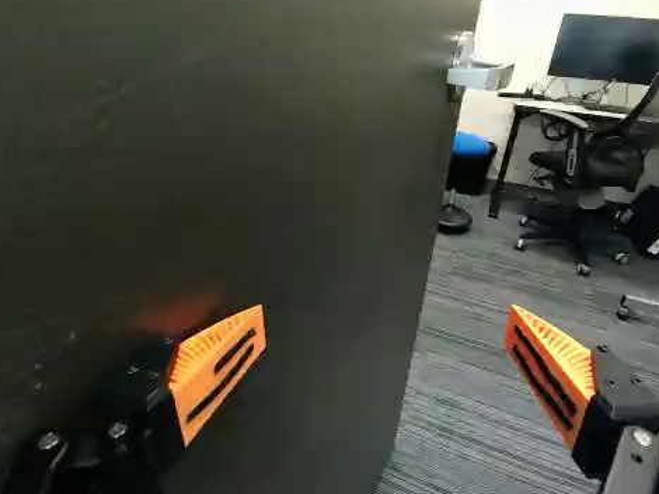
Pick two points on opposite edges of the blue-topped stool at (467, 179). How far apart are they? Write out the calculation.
True size ~ 59.2 cm
Edges: (458, 232), (476, 137)
Size in the image = sqrt((476 - 458)**2 + (232 - 137)**2) = 97 px
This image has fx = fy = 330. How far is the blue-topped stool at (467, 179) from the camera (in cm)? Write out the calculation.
Distance = focal length * true size / size in the image = 330 * 59.2 / 97 = 201.4 cm
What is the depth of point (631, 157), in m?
1.716
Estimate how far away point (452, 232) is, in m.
2.191
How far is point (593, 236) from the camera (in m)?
2.294
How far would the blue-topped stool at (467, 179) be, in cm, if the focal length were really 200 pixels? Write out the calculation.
Distance = focal length * true size / size in the image = 200 * 59.2 / 97 = 122.1 cm
